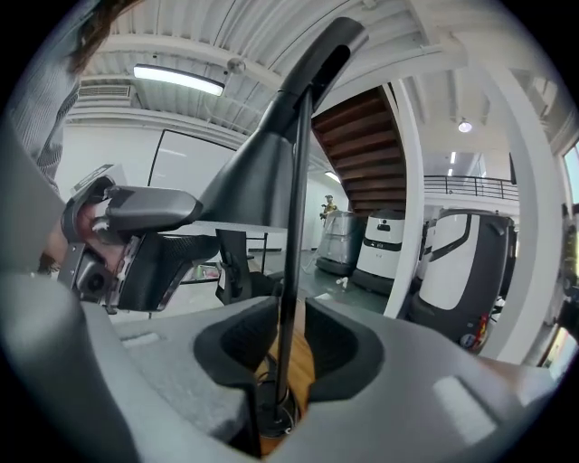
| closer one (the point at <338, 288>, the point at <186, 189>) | the point at <186, 189> |
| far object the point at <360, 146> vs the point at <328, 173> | the point at <328, 173> |
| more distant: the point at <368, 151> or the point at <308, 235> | the point at <308, 235> |
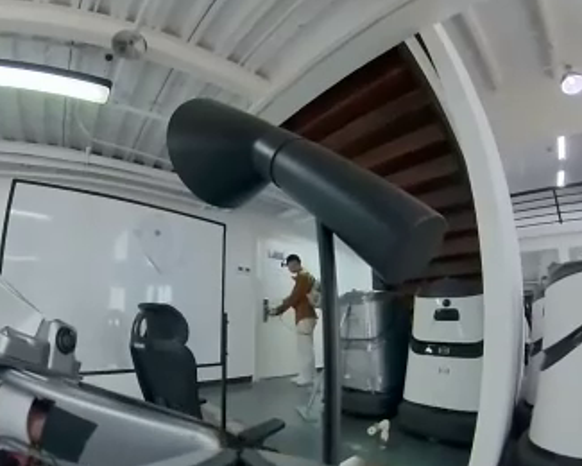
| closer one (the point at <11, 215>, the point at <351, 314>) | the point at <11, 215> |
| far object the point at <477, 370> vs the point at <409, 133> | the point at <409, 133> |
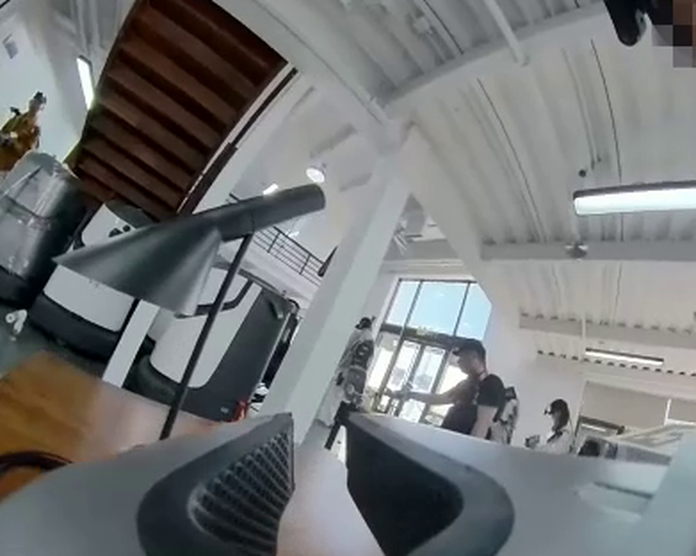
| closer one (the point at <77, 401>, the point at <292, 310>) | the point at <77, 401> |
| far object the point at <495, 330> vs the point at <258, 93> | the point at <495, 330> |
